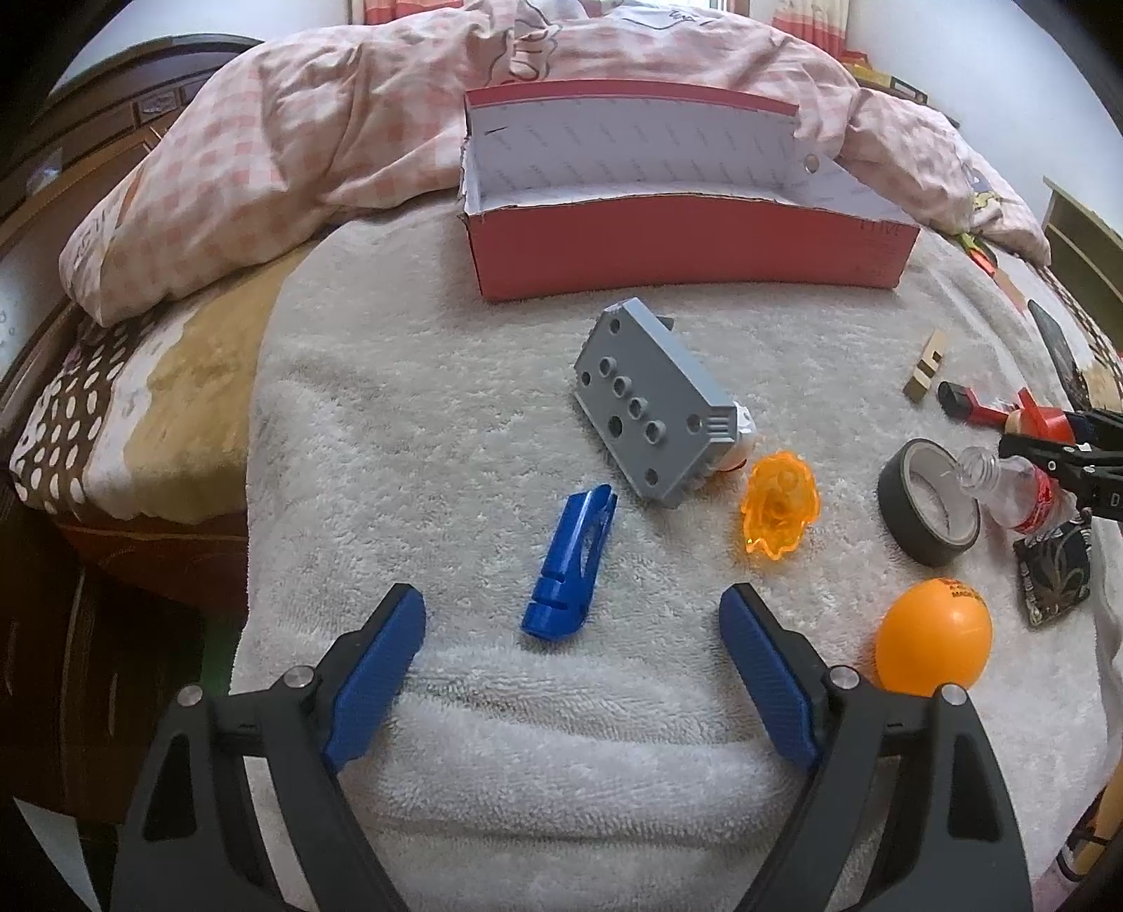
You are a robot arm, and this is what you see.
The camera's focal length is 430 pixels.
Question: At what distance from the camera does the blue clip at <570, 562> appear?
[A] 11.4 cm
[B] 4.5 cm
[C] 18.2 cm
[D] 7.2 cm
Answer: A

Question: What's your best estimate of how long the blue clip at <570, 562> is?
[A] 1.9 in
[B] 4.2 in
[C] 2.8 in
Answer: A

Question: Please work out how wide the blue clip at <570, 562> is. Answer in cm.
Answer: 1.6 cm.

